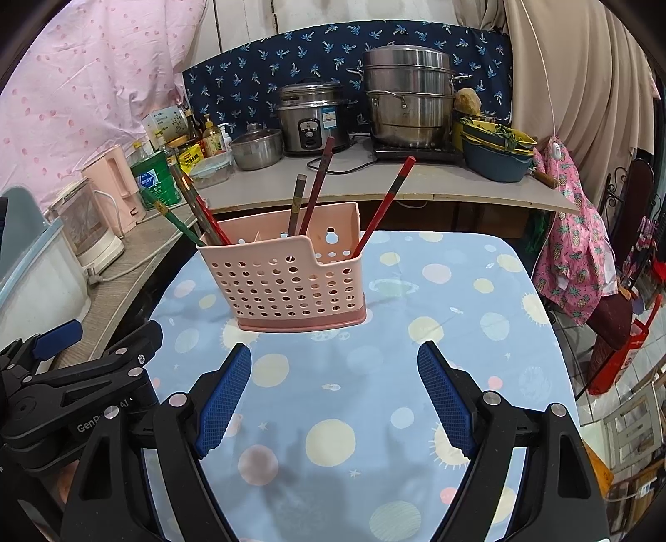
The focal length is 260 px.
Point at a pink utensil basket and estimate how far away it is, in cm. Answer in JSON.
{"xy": [278, 283], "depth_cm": 28.8}
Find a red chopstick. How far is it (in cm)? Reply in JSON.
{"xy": [410, 160], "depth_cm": 20.4}
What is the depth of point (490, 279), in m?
0.363
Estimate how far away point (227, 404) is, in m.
0.087
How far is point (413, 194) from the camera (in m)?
0.541
